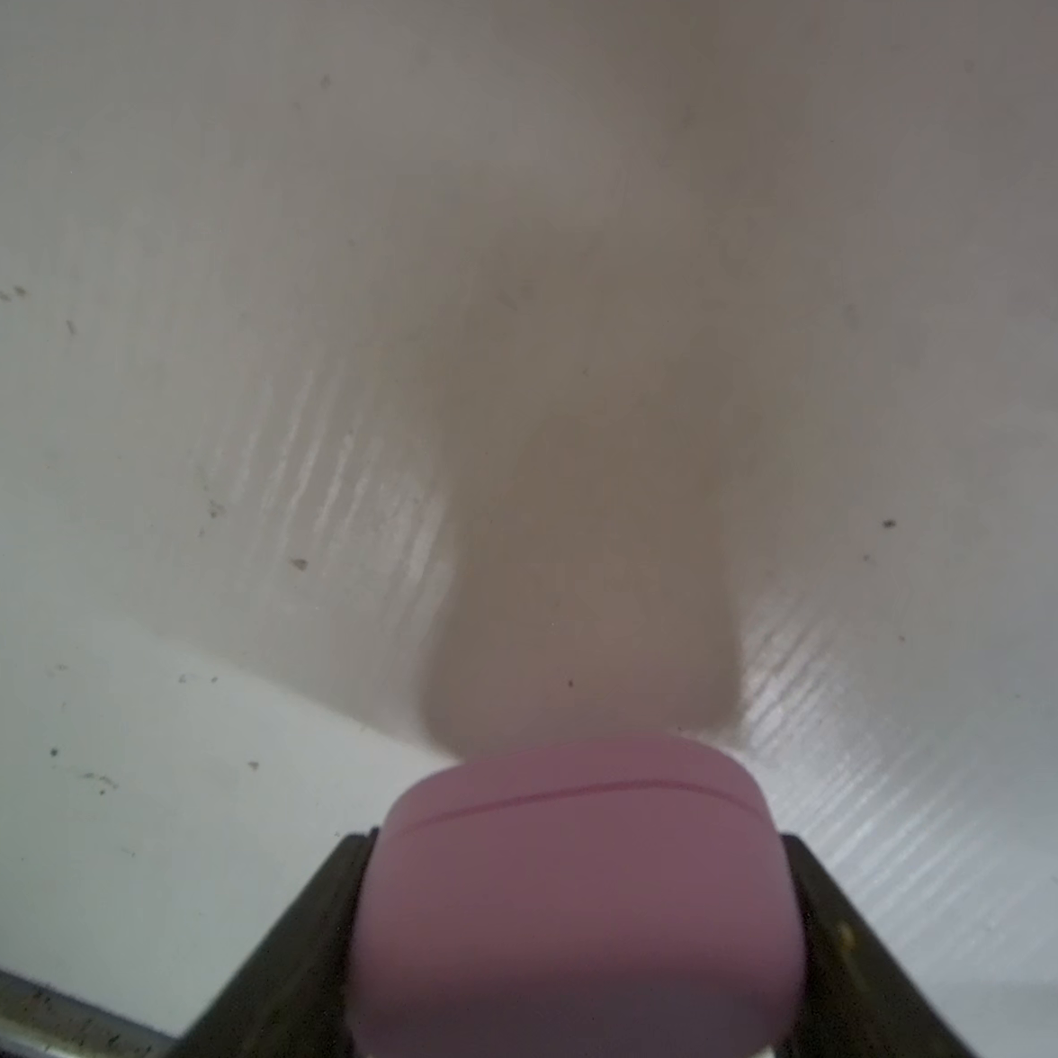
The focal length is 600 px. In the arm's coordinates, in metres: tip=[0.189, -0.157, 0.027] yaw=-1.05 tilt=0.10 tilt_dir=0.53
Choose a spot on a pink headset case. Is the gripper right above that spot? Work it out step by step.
Pink headset case: pixel (578, 926)
Going straight down, the gripper lands at: (572, 771)
Error right in the picture: about 0.001 m
Error up in the picture: about 0.019 m (measured parallel to the ground, though from here the point appears below the landing spot)
Picture right, in the arm's axes = (cos(yaw), sin(yaw)) = (cos(-1.05), sin(-1.05)) = (0.498, -0.867)
Picture up, in the arm's axes = (-sin(yaw), cos(yaw)) = (0.867, 0.498)
Move = error right * picture right + error up * picture up = 0.001 * (0.498, -0.867) + 0.019 * (0.867, 0.498) = (0.017, 0.009) m
Goal = tip + move = (0.189, -0.157) + (0.017, 0.009) = (0.206, -0.148) m
Length of the move = sqrt(0.017^2 + 0.009^2) = 0.019 m
Lined up (within 0.02 m)? 0.019 < 0.02, so yes
